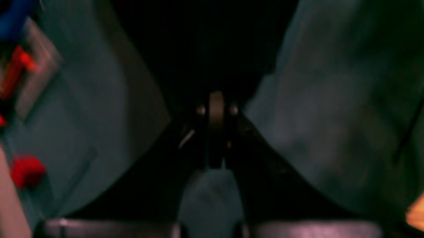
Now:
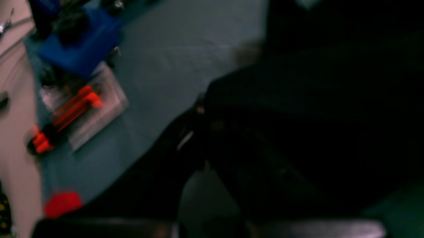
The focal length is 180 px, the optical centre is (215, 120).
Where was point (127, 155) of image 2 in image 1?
[76, 111]
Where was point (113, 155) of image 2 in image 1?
[62, 113]
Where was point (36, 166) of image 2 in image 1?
out of view
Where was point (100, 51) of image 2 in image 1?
[17, 6]
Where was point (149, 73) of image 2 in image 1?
[79, 22]
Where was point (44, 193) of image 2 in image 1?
[5, 165]
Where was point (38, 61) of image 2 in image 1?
out of view
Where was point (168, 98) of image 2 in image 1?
[104, 45]
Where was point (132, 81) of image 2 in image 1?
[63, 34]
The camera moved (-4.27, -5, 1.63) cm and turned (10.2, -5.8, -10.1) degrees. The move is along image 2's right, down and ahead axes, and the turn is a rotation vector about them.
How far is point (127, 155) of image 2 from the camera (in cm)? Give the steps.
Same point in image 1: (76, 111)
Lens distortion: small
Corrected for the turn = (76, 111) rotated by (-10.2, 5.8, 10.1) degrees = (104, 121)
Shift in y = 121 - 155 = -34 px
Pixels from centre = 121 - 120 = 1 px
Depth = (focal length * move down - pixels from centre * move ahead) / shift = (180 * (-5) - 1 * 1.63) / (-34) = (-900 - 1.63) / (-34) = -901.63 / (-34) = 26.5 cm
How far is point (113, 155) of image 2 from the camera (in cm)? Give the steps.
Same point in image 1: (62, 113)
Lens distortion: small
Corrected for the turn = (62, 113) rotated by (-10.2, 5.8, 10.1) degrees = (92, 121)
Shift in y = 121 - 155 = -34 px
Pixels from centre = 121 - 120 = 1 px
Depth = (focal length * move down - pixels from centre * move ahead) / shift = (180 * (-5) - 1 * 1.63) / (-34) = (-900 - 1.63) / (-34) = -901.63 / (-34) = 26.5 cm
